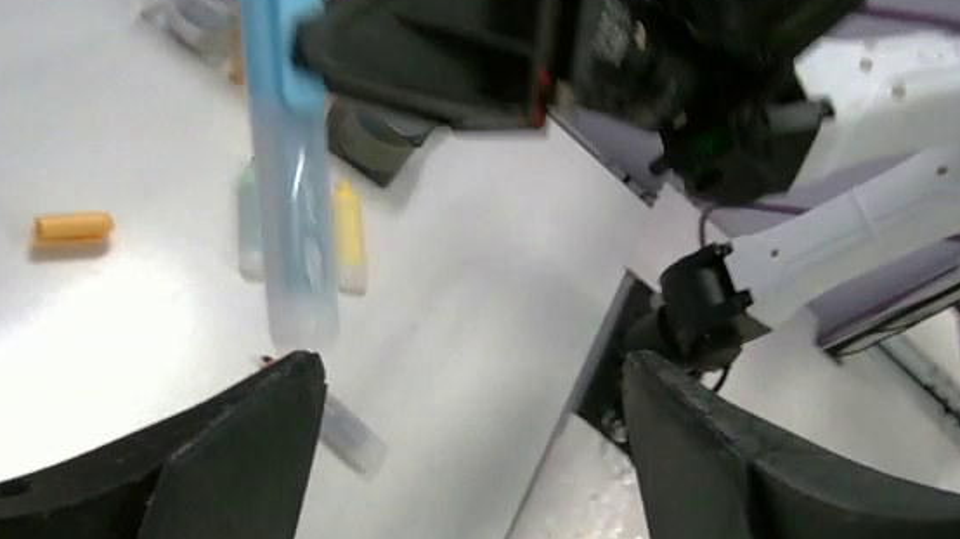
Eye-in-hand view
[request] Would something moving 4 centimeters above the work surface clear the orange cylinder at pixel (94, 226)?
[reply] Yes.
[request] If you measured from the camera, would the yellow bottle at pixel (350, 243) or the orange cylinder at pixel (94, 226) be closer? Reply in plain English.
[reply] The orange cylinder is closer to the camera.
